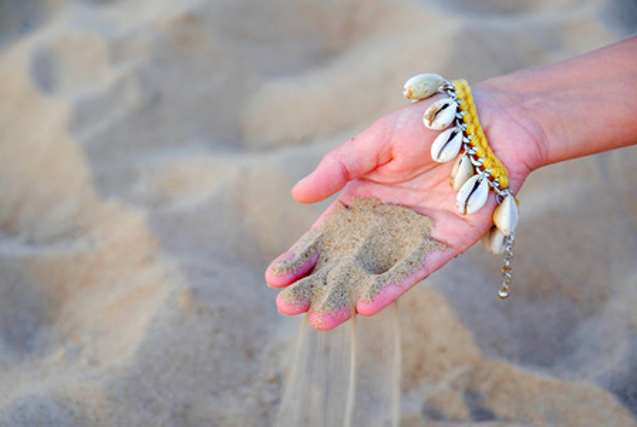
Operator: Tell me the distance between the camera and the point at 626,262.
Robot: The range from the camera to the point at 626,262 is 0.536 m.
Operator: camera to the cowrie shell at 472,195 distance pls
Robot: The camera is separated from the cowrie shell at 472,195 by 0.450 m.
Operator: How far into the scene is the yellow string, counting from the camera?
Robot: Seen from the camera, the yellow string lies at a depth of 0.465 m.
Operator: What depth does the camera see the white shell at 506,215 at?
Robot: Measured from the camera, the white shell at 506,215 is 0.452 m away.
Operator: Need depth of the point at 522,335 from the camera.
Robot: The point at 522,335 has a depth from the camera of 0.511 m.
